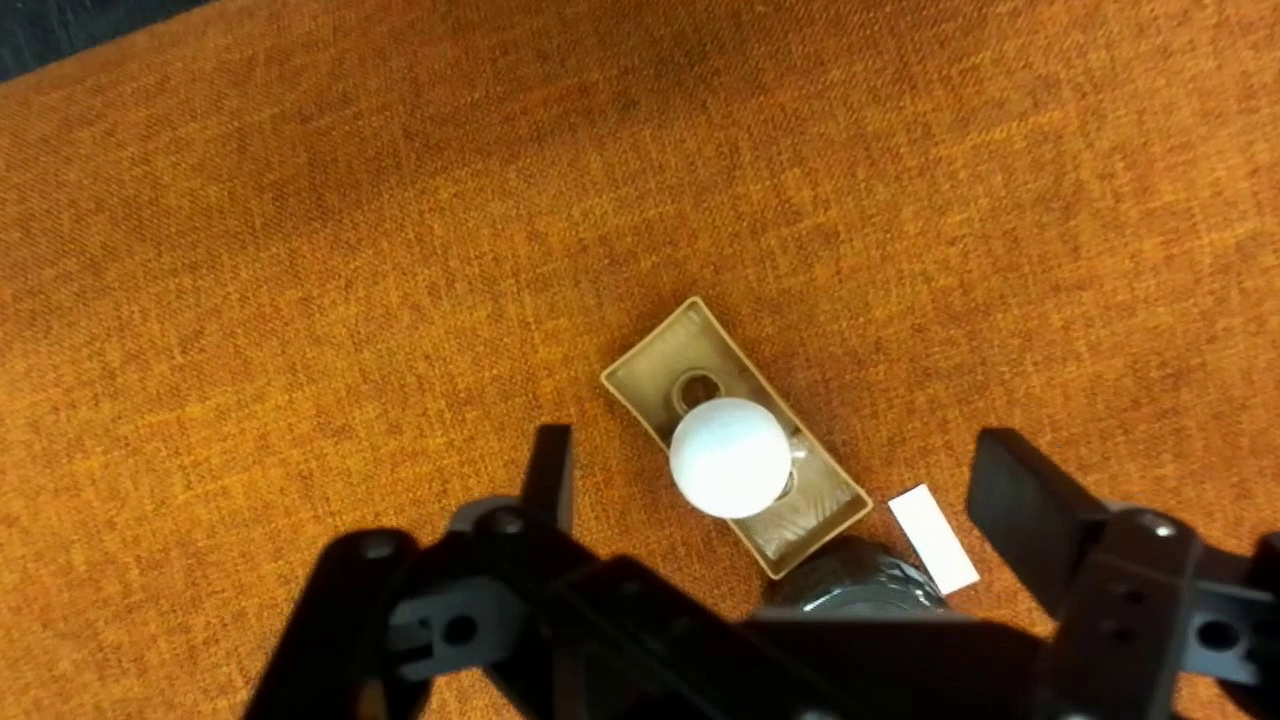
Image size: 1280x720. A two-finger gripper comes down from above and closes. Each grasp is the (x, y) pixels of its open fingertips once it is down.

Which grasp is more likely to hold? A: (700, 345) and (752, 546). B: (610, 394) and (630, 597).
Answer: A

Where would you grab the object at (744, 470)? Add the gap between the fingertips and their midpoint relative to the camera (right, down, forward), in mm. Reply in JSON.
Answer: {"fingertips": [[640, 473], [810, 419]], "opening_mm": 58, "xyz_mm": [28, 27, 239]}

